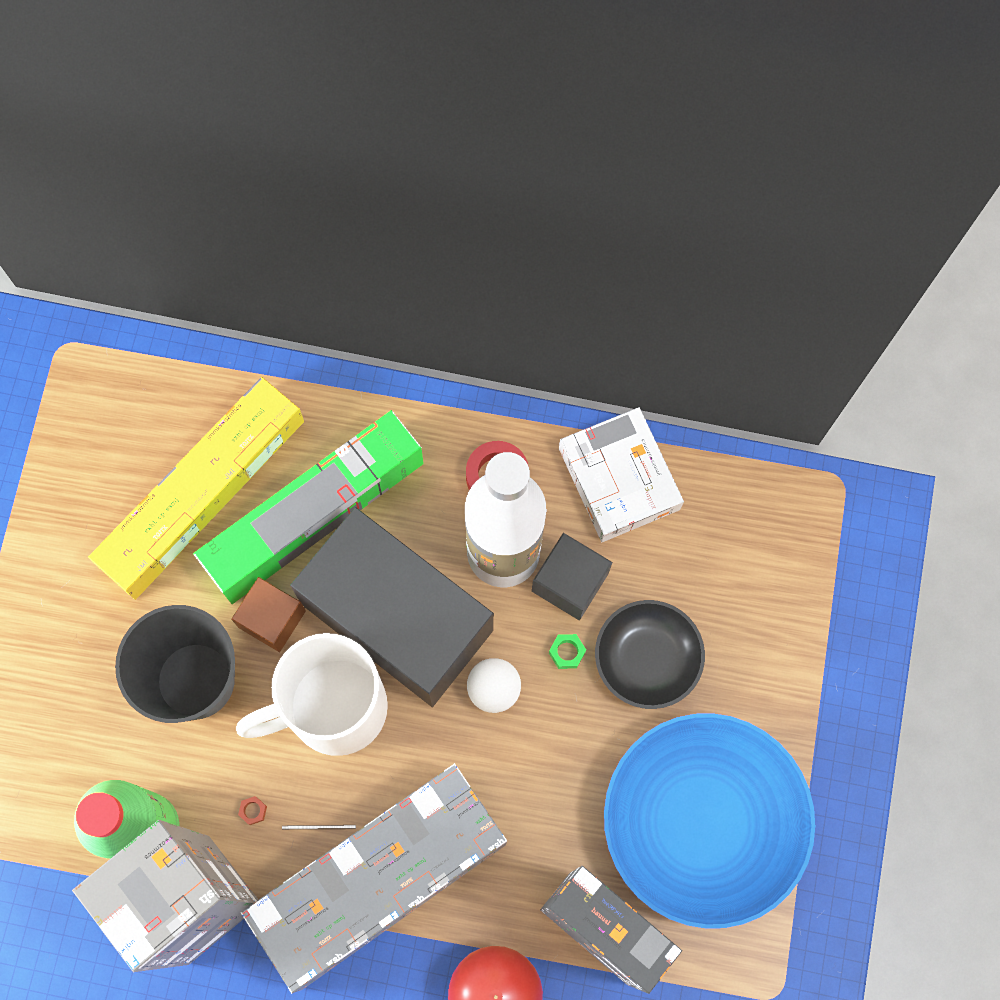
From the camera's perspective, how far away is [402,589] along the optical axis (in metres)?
1.20

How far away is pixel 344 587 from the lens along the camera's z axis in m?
1.20

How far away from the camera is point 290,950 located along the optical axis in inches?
44.70

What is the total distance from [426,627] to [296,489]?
0.16 m

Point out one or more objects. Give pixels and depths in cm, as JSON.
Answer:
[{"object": "cup", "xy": [176, 665], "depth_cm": 125.5}, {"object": "box", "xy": [394, 606], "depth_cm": 119.5}]

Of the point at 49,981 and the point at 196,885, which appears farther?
the point at 49,981

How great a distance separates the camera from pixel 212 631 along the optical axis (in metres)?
1.21

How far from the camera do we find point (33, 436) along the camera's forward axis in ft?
4.29

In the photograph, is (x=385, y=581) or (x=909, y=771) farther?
(x=909, y=771)

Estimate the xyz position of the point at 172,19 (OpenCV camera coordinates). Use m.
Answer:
(-0.282, -0.414, 1.348)

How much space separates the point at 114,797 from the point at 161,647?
6.73 inches

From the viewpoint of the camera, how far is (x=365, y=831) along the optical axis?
3.800 feet

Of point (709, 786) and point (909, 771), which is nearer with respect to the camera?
point (709, 786)

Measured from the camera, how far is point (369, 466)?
49.34 inches

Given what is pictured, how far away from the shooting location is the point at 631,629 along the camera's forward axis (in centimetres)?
126.5

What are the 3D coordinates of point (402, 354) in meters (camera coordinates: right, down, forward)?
(-0.127, -0.190, 2.045)

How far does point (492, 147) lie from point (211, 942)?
0.74 m

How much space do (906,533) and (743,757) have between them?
0.776ft
